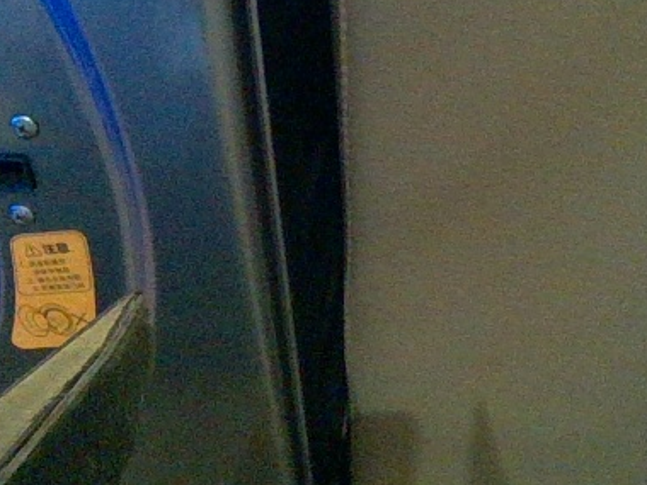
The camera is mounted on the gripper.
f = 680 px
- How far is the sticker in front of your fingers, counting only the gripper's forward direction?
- 12.8 centimetres ahead.
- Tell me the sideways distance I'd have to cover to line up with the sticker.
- That's 13.0 centimetres left.
